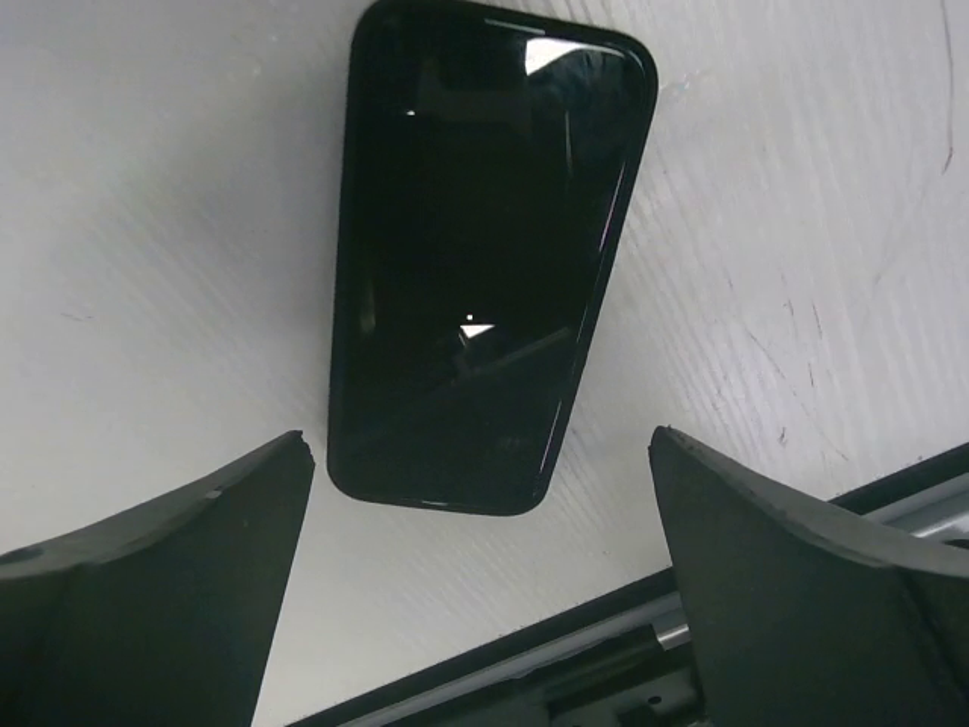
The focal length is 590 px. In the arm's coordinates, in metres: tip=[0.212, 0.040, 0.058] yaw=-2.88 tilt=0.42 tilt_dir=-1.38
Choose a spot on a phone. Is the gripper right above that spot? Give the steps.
Phone: at (500, 121)
Going straight down, the gripper lands at: (478, 371)
Gap right in the image ≈ 0.007 m
Gap up in the image ≈ 0.073 m
Image right, in the arm's axes = (cos(yaw), sin(yaw)) = (cos(-2.88), sin(-2.88)) = (-0.966, -0.259)
Image up, in the arm's axes = (-sin(yaw), cos(yaw)) = (0.259, -0.966)
Move = gap right * image right + gap up * image up = 0.007 * (-0.966, -0.259) + 0.073 * (0.259, -0.966) = (0.012, -0.072) m
Goal = tip + move = (0.212, 0.040) + (0.012, -0.072) = (0.224, -0.032) m
Distance to move = sqrt(0.012^2 + (-0.072)^2) = 0.073 m
Lined up (within 0.02 m)? 0.073 >= 0.02, so no
